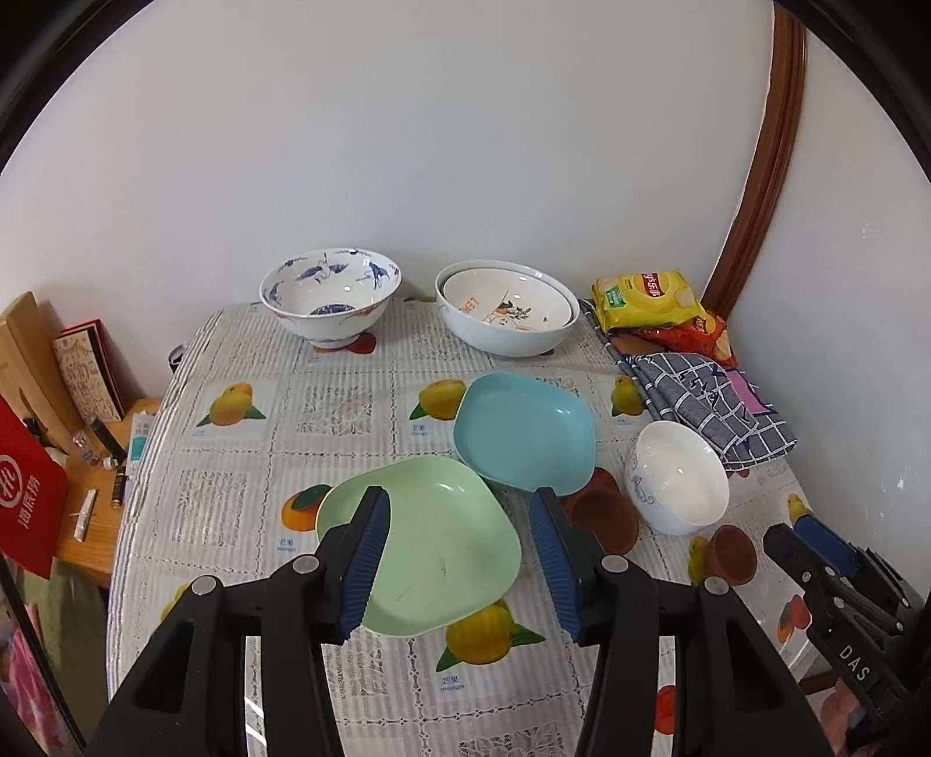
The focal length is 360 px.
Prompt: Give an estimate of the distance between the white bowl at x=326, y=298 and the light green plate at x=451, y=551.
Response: 38.0 cm

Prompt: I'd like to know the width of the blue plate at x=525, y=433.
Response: 14.4 cm

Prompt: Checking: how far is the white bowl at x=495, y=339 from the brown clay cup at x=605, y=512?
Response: 22.2 cm

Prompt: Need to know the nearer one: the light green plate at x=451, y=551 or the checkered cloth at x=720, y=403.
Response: the light green plate

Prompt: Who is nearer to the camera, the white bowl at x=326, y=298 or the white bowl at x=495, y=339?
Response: the white bowl at x=495, y=339

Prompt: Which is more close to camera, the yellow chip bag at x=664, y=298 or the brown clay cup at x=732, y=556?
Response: the brown clay cup

